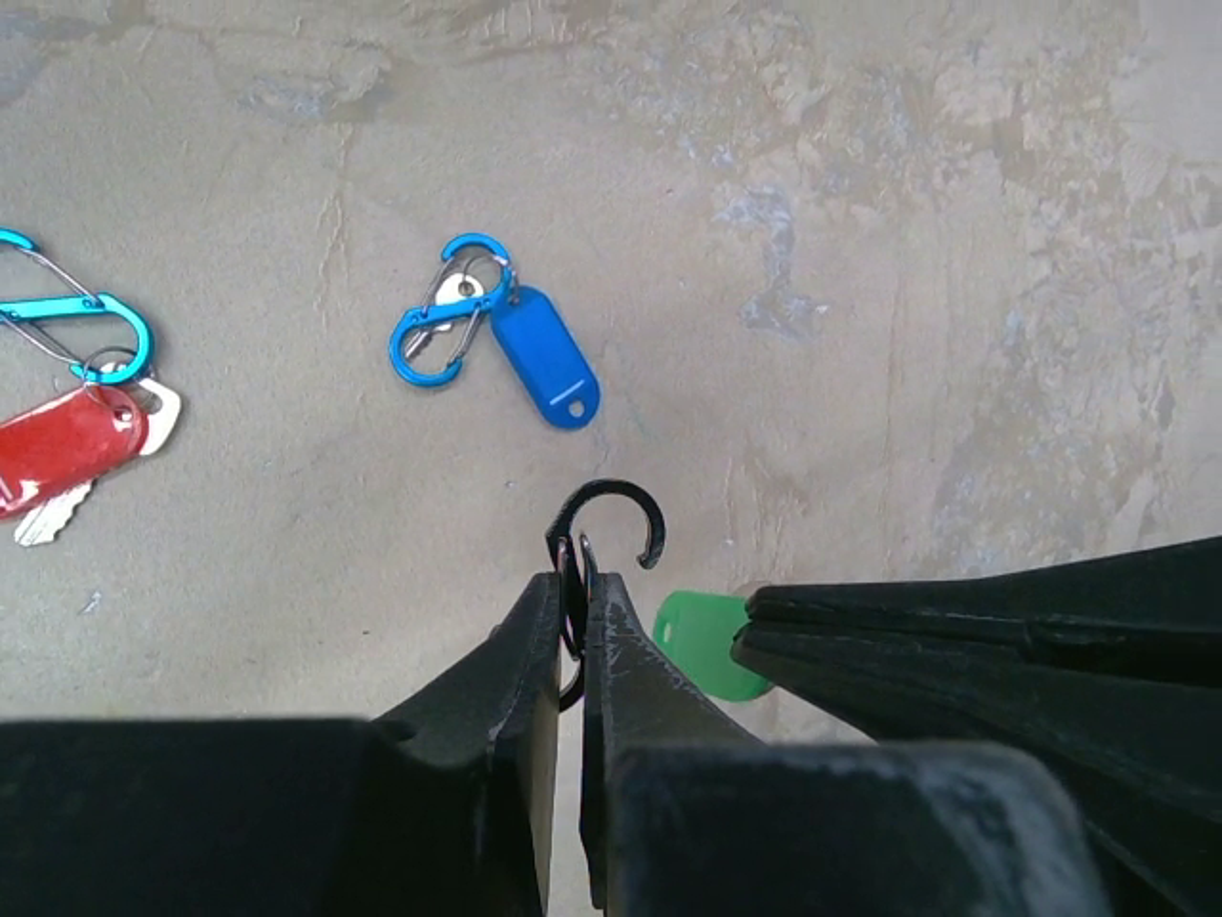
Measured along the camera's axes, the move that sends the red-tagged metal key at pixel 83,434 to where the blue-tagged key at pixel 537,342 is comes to 11.5cm to the right, 3.0cm up and 4.2cm forward.
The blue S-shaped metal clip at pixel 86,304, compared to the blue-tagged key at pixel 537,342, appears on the left side in the image.
